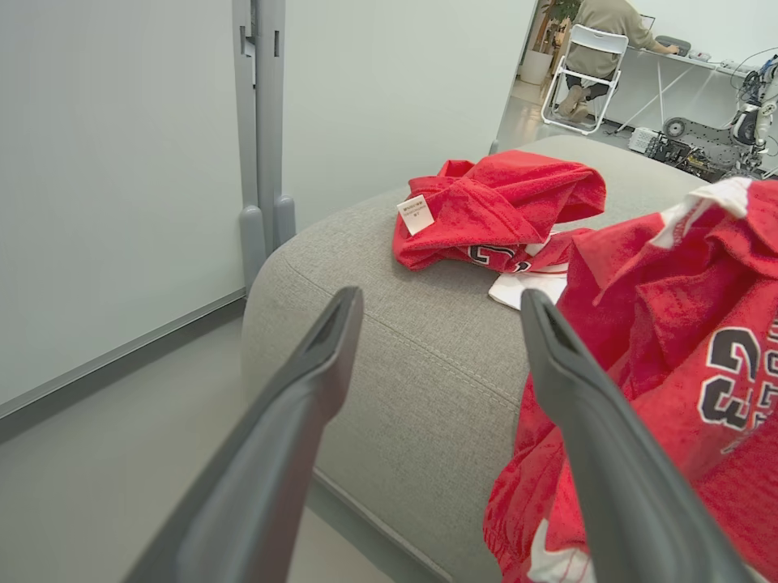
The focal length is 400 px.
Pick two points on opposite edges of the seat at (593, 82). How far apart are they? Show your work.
Real size ~ 48.5 cm
Edge pixels: (556, 68), (614, 90)
Size in the image = sqrt((614 - 556)**2 + (90 - 68)**2) = 62 px
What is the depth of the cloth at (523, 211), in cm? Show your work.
Real size ~ 15.2 cm
Edge pixels: (429, 209), (597, 214)
Size in the image = sqrt((597 - 429)**2 + (214 - 209)**2) = 168 px
Depth = focal length * real size / size in the image = 400 * 15.2 / 168 = 36.2 cm
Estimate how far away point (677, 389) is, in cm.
14.7
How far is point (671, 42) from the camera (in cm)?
316.2
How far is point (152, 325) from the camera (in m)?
0.59
